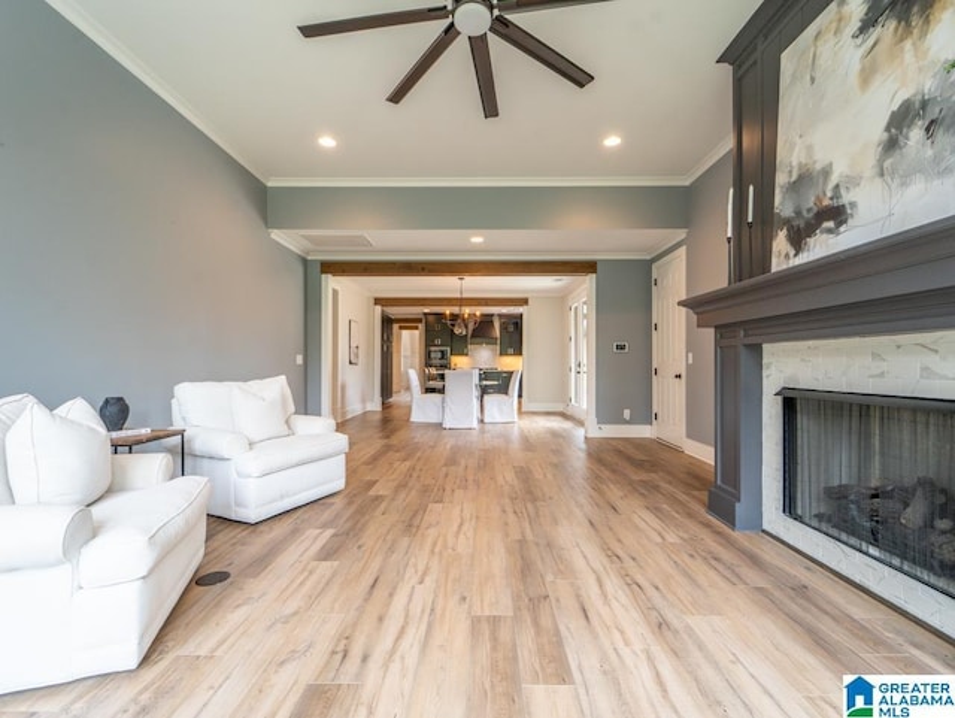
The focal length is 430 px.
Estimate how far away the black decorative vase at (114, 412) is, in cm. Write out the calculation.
Endpoints: (114, 396), (114, 431)
Actual span ~ 20.9 cm
Span in the image = 431 - 396 = 35 px
Depth = focal length * actual span / span in the image = 430 * 20.9 / 35 = 256.8 cm
